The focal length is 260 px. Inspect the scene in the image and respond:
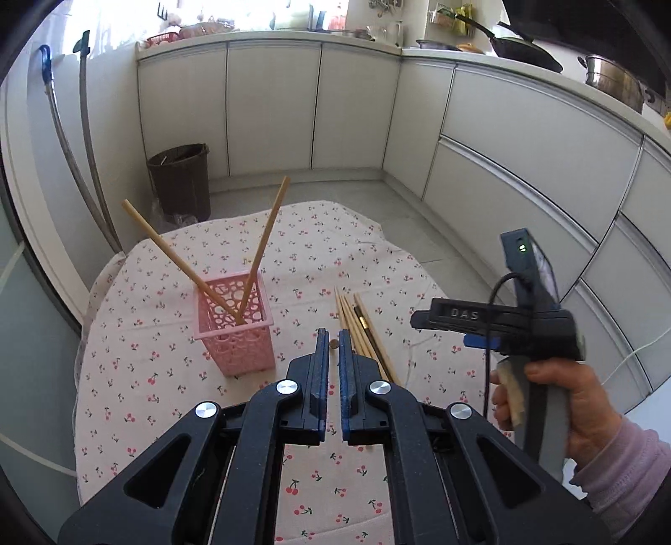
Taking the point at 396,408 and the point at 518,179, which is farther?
the point at 518,179

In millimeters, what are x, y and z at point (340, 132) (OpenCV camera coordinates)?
(24, -680, 1118)

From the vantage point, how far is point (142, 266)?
0.39m

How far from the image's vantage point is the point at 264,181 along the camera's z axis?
1179mm

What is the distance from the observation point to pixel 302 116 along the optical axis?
1002 mm

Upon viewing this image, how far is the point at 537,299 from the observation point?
145 mm

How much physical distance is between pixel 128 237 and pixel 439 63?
4.428 ft

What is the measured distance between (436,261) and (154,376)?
915 millimetres

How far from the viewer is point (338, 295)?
0.39m

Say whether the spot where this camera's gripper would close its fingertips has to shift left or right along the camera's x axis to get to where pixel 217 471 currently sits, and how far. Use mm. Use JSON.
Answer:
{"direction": "left", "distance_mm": 33}

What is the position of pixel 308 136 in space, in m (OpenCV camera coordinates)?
(-0.128, -0.641, 1.081)

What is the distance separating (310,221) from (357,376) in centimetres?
45.8

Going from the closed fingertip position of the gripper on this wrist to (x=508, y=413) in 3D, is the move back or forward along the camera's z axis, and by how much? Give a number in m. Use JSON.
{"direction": "forward", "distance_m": 0.024}

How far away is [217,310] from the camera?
0.955 feet

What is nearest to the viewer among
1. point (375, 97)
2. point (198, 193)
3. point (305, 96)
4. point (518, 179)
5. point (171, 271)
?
point (171, 271)

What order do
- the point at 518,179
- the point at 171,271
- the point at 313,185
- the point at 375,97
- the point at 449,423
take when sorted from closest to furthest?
the point at 449,423, the point at 171,271, the point at 518,179, the point at 375,97, the point at 313,185

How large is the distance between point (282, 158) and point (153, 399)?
1.13m

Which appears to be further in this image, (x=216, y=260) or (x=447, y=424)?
(x=216, y=260)

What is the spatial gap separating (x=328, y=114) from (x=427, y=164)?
502mm

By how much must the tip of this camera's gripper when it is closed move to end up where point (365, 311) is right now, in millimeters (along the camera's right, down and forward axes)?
(43, 20, 241)

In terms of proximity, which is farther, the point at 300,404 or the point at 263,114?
the point at 263,114

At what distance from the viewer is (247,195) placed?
3.710 ft

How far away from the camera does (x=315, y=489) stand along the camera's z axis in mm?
193

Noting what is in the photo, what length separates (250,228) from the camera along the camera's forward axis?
0.49 m

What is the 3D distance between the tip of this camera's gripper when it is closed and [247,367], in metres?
0.19

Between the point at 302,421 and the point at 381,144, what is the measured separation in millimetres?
1384

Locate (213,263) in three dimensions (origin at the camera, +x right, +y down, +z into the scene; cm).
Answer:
(-20.8, -1.8, 40.5)
